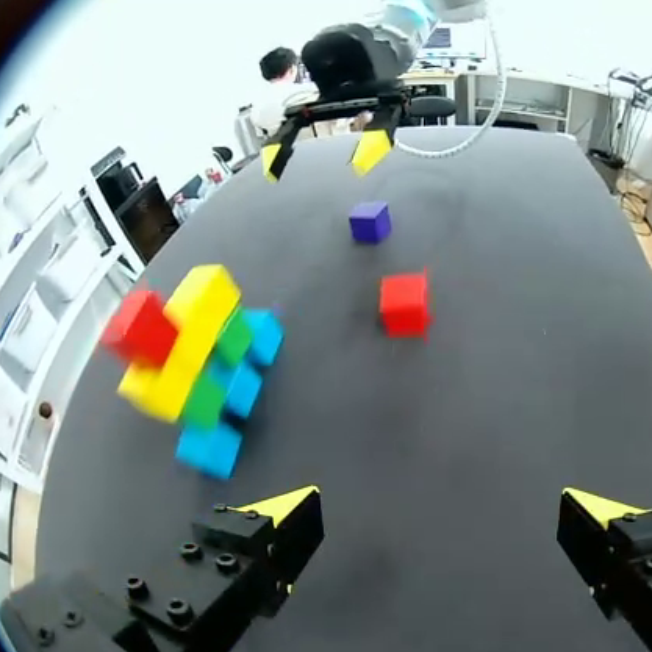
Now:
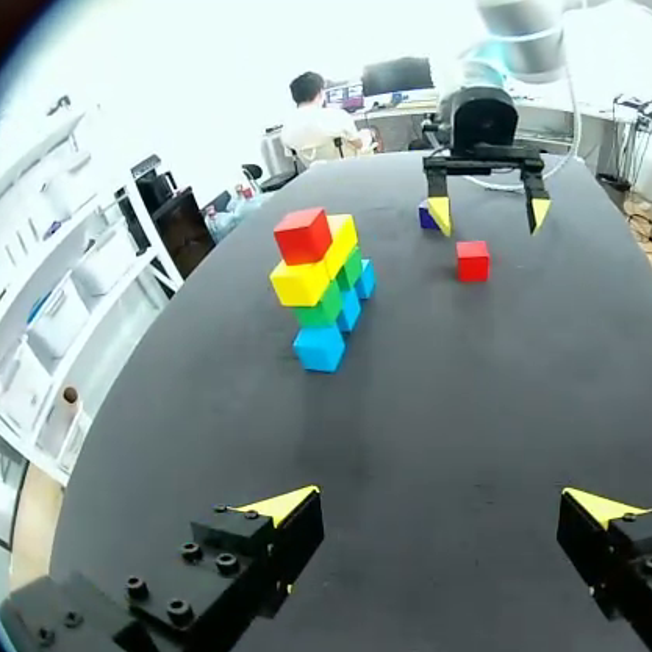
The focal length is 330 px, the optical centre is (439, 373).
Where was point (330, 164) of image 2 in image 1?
hidden
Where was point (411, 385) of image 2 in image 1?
hidden
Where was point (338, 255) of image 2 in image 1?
[201, 337]
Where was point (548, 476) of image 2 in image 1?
[476, 647]
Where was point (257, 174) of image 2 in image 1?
[227, 156]
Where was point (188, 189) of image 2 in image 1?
[153, 180]
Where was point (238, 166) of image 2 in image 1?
[209, 149]
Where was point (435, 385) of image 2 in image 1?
[339, 516]
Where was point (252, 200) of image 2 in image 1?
[221, 185]
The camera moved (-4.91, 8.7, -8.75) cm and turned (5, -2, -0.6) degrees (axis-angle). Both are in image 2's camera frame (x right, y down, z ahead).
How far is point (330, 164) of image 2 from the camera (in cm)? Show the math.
Same point in image 1: hidden, so can't triangulate
Estimated depth ≈ 68.2 cm
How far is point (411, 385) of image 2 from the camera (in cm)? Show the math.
Same point in image 1: hidden, so can't triangulate
Estimated depth ≈ 25.3 cm
